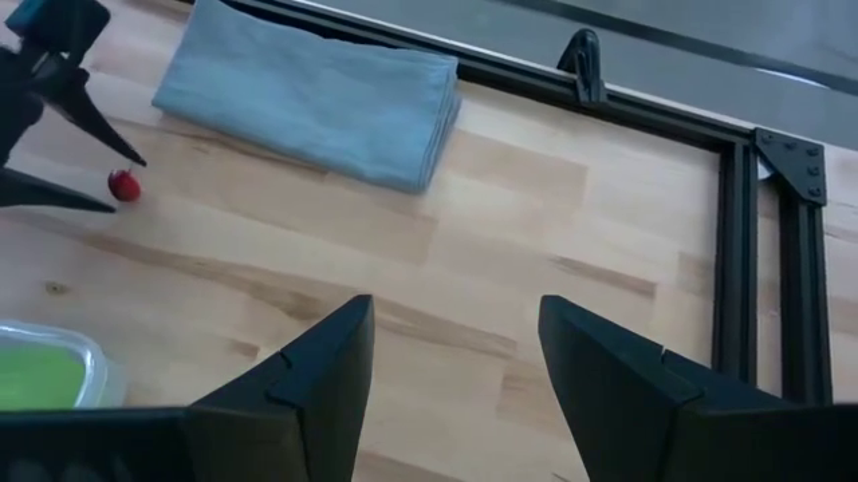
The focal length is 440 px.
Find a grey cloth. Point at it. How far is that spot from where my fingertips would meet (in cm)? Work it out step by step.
Where the fingertips would meet: at (468, 313), depth ≈ 10.9 cm
Grey cloth: at (311, 103), depth ≈ 37.8 cm
Forward = object depth − fingertip depth = 37.8 − 10.9 = 26.9 cm
Right of the fingertips ≈ -11.0 cm
Down from the fingertips ≈ -13.6 cm
Straight-line distance = √(forward² + right² + down²) = √(26.9² + (-11.0)² + (-13.6)²) = 32.1 cm
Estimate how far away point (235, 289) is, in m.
0.323
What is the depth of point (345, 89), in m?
0.384
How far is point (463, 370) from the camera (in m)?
0.315
